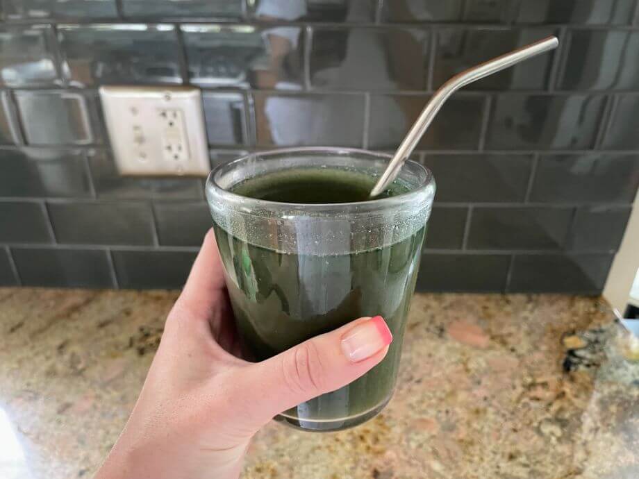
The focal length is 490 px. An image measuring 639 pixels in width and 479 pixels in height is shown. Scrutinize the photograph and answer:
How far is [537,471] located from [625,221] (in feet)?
1.33

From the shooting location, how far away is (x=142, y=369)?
62cm

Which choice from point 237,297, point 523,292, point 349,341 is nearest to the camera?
point 349,341

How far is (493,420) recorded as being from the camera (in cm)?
54

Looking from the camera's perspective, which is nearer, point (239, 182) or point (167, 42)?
point (239, 182)

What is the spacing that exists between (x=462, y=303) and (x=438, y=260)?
0.08 m

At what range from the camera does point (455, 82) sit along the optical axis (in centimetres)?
37

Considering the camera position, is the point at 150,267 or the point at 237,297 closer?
the point at 237,297

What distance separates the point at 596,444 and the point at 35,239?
79 cm

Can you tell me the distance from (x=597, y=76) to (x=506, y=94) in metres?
0.11

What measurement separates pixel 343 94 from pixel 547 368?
432mm

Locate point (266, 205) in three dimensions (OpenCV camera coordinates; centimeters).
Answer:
(-4, -2, 34)

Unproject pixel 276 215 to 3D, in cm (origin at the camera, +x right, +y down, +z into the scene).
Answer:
(-3, -2, 34)

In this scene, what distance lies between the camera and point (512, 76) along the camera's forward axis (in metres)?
0.61

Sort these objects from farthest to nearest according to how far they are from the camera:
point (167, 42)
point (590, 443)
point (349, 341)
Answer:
point (167, 42)
point (590, 443)
point (349, 341)

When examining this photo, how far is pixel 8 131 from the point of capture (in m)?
0.67

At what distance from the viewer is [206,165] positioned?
67cm

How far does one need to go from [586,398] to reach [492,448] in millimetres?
146

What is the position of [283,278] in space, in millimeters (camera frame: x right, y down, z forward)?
(-27, 29, 368)

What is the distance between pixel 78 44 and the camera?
24.1 inches

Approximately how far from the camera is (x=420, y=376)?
60cm

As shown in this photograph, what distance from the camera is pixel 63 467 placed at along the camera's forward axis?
0.49 m
